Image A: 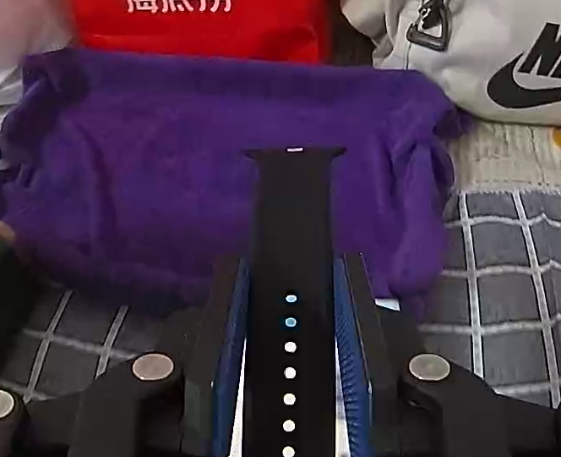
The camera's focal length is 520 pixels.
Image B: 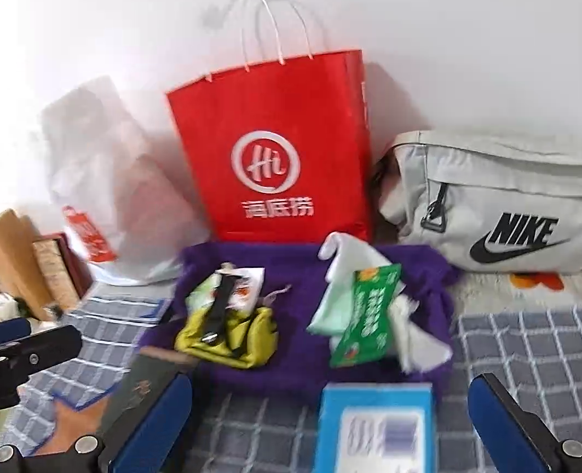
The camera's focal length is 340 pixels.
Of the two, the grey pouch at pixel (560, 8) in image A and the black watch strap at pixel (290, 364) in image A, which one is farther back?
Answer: The grey pouch is the farther one.
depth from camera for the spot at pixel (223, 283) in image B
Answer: I'd estimate 0.398 m.
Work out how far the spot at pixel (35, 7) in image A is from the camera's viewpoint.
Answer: 0.413 m or so.
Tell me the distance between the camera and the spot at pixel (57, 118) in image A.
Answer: Looks like 0.423 m.
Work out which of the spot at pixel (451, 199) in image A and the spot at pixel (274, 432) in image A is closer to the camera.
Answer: The nearer one is the spot at pixel (274, 432) in image A.
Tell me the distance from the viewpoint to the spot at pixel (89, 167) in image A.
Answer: Roughly 0.381 m.
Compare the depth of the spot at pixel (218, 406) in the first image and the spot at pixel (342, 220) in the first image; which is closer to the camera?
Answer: The nearer one is the spot at pixel (218, 406) in the first image.
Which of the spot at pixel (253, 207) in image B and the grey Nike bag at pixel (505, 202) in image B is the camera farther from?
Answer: It's the spot at pixel (253, 207) in image B.
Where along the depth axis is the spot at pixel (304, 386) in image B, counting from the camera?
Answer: It's roughly 0.284 m from the lens.
